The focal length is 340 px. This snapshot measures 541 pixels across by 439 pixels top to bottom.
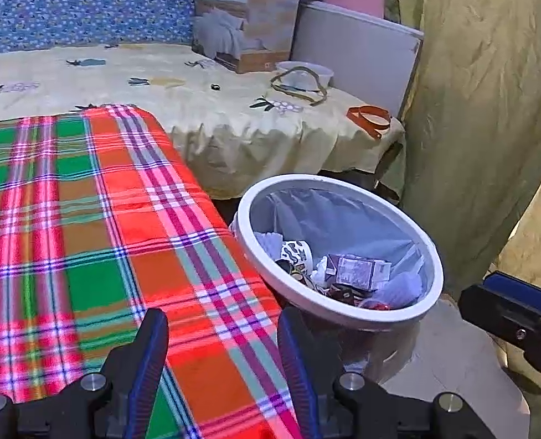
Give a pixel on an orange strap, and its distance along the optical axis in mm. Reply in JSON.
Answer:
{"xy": [368, 117], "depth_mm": 1041}

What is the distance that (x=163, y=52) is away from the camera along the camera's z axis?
1.328 m

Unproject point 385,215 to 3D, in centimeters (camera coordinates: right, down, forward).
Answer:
(15.6, -0.6, 44.7)

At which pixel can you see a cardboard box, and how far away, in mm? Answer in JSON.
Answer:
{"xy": [245, 12], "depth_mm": 1153}

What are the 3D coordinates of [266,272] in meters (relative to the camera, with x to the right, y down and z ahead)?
(-0.003, 0.045, 0.289)

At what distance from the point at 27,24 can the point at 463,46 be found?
1617mm

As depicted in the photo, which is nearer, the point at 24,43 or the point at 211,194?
the point at 211,194

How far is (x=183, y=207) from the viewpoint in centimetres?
33.1

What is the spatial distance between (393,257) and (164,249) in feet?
0.958

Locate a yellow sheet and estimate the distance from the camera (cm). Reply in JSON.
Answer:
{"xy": [140, 84], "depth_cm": 90.1}

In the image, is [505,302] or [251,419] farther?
[251,419]

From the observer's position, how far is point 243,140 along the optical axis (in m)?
0.778

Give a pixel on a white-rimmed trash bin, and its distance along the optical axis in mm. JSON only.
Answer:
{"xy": [317, 178], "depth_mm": 456}

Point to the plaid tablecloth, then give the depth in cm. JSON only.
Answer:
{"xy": [7, 256], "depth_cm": 21.8}

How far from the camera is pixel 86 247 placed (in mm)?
255

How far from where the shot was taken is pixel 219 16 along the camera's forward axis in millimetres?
1263

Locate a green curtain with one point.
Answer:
(506, 62)

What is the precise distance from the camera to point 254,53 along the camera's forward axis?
1.308 meters

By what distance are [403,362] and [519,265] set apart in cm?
85.1

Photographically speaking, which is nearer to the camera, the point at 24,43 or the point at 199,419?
the point at 199,419

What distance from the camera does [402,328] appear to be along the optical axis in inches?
11.11

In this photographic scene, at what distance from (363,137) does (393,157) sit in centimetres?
24.3

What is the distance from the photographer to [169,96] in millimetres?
841
